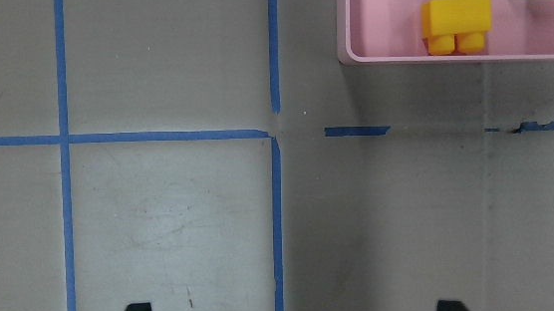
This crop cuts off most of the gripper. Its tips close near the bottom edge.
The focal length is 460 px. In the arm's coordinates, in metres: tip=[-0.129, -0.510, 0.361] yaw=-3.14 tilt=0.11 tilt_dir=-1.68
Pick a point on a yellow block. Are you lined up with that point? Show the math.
Yellow block: pixel (455, 22)
Going straight down, the gripper lands at: (271, 189)
Offset right in the picture ≈ 0.194 m
Offset up in the picture ≈ 0.175 m
Picture right, in the arm's axes = (cos(yaw), sin(yaw)) = (cos(-3.14), sin(-3.14)) = (-1.000, -0.002)
Picture up, in the arm's axes = (-sin(yaw), cos(yaw)) = (0.002, -1.000)
Move = offset right × picture right + offset up × picture up = 0.194 × (-1.000, -0.002) + 0.175 × (0.002, -1.000) = (-0.194, -0.175) m
Target = tip + move = (-0.129, -0.510) + (-0.194, -0.175) = (-0.323, -0.685) m
Length of the move = √((-0.194)² + (-0.175)²) = 0.261 m
Lined up (within 0.02 m)? 0.261 ≥ 0.02, so no
